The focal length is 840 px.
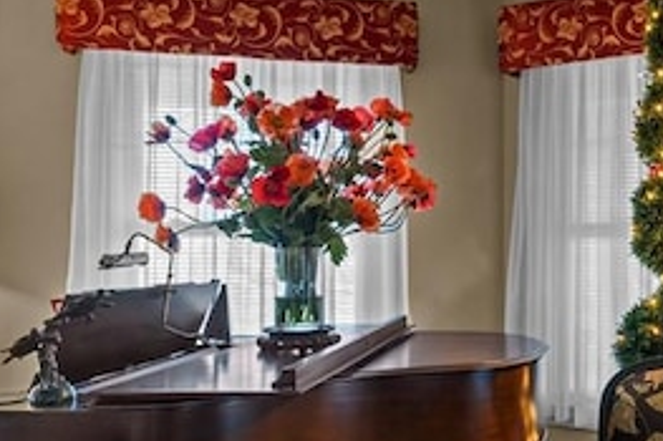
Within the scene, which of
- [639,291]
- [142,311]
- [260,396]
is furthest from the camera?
[639,291]

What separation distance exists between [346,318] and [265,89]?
1119 millimetres

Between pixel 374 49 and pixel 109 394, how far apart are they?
2.41 metres

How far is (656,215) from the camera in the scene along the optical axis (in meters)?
2.86

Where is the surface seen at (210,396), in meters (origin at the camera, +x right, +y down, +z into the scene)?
(-0.25, 0.38, 1.90)

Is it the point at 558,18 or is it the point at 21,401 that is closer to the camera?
the point at 21,401

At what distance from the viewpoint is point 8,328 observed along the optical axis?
3904 mm

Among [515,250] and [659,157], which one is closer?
[659,157]

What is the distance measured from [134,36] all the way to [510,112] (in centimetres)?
172

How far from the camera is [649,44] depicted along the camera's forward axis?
294 cm

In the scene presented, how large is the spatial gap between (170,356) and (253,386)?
22.1 inches

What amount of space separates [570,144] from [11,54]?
8.08ft

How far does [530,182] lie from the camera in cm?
391

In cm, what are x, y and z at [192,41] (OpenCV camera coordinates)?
(-58, -78, 390)

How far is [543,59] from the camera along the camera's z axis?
12.6 ft

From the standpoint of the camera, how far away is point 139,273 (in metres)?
3.92

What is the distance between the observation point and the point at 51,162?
3.95 metres

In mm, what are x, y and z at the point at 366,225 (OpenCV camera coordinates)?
(113, 15, 2510)

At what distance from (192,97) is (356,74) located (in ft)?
2.43

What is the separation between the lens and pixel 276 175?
2372 millimetres

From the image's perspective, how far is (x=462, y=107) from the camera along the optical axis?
406 centimetres

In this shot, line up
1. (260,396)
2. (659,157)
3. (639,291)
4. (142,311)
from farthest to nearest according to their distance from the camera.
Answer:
(639,291), (659,157), (142,311), (260,396)

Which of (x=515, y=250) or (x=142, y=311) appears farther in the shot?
(x=515, y=250)
